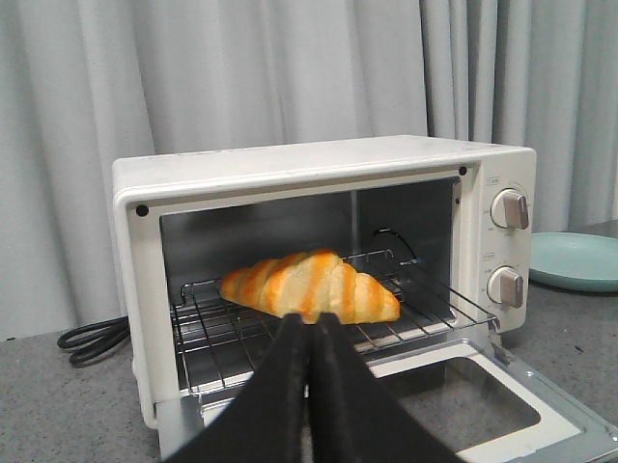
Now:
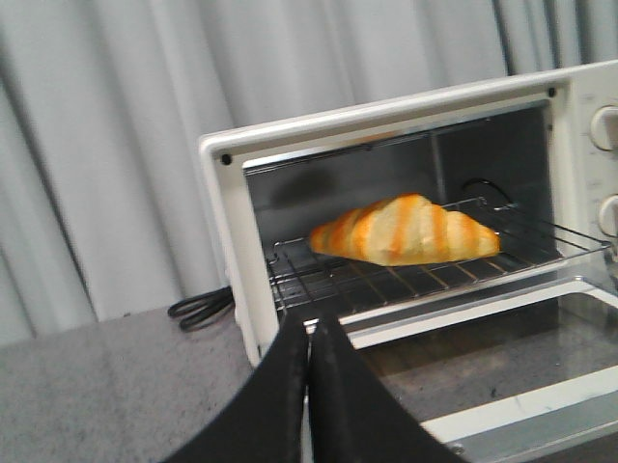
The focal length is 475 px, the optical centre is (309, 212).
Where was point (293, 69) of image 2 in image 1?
[220, 99]
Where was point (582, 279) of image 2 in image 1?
[468, 342]
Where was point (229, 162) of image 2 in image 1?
[144, 213]
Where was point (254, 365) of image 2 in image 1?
[149, 422]
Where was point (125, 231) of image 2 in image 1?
[16, 249]
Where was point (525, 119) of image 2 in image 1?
[437, 188]
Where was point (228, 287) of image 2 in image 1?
[128, 317]
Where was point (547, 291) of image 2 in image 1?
[437, 353]
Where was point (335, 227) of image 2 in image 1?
[248, 277]
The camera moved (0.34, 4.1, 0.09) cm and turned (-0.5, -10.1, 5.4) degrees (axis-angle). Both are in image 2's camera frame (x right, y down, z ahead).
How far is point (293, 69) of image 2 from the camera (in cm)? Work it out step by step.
Same point in image 1: (220, 99)
Lens distortion: small
Corrected for the turn = (220, 99) rotated by (0.5, 10.1, -5.4) degrees = (294, 102)
Shift in y = 102 - 69 = 33 px
Pixels from centre = 102 - 212 = -110 px
Depth = (focal length * move down - pixels from centre * move ahead) / shift = (475 * 4.1 - (-110) * 0.09) / 33 = (1947.5 - (-9.9)) / 33 = 1957.4 / 33 = 59.3 cm
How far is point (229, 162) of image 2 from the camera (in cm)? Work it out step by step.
Same point in image 1: (144, 213)
Lens distortion: small
Corrected for the turn = (144, 213) rotated by (0.5, 10.1, -5.4) degrees = (234, 220)
Shift in y = 220 - 162 = 58 px
Pixels from centre = 220 - 212 = 8 px
Depth = (focal length * move down - pixels from centre * move ahead) / shift = (475 * 4.1 - 8 * 0.09) / 58 = (1947.5 - 0.72) / 58 = 1946.78 / 58 = 33.6 cm
